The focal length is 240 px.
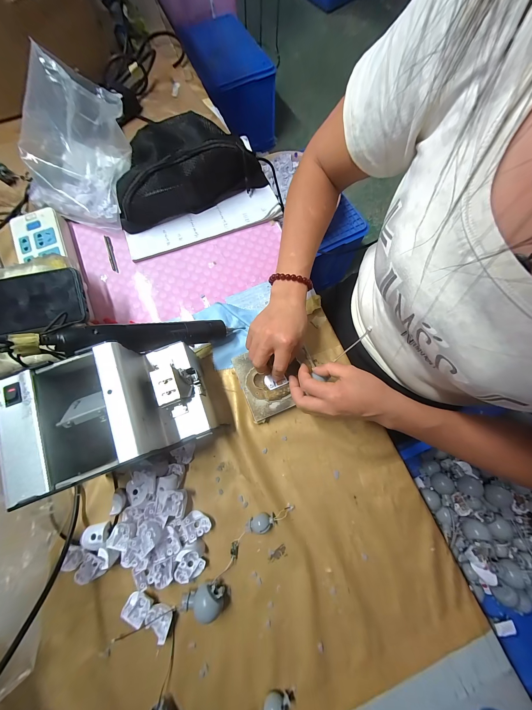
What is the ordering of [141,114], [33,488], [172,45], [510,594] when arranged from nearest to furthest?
1. [33,488]
2. [510,594]
3. [141,114]
4. [172,45]

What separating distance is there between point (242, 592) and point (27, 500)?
286 millimetres

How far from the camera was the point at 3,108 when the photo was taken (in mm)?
627

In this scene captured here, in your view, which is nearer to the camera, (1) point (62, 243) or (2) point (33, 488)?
(2) point (33, 488)

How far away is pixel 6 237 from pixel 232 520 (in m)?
0.692

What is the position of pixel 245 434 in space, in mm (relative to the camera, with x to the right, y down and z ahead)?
(-31, 122, 371)

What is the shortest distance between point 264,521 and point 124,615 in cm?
21.4

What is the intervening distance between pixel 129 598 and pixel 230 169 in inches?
27.00

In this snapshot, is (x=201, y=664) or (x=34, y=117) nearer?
(x=201, y=664)

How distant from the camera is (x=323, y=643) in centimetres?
32.0

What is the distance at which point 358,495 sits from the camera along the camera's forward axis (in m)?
0.361

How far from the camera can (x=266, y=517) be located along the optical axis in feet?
1.108

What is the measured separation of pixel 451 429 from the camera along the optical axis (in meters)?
0.275

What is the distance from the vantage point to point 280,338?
11.79 inches

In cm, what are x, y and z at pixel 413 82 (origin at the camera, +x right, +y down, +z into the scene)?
(11.2, -20.7, 18.5)

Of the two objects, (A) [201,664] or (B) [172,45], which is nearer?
(A) [201,664]

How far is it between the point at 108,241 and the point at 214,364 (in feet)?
1.101

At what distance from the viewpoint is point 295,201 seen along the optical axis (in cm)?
33.5

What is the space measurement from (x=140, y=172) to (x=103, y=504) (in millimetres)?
533

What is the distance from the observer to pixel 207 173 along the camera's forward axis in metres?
0.431

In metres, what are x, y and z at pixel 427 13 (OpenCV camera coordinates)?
(0.110, -0.232, 0.165)

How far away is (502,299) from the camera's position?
17.2 cm

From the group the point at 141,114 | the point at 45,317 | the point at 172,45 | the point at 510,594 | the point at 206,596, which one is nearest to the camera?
the point at 206,596
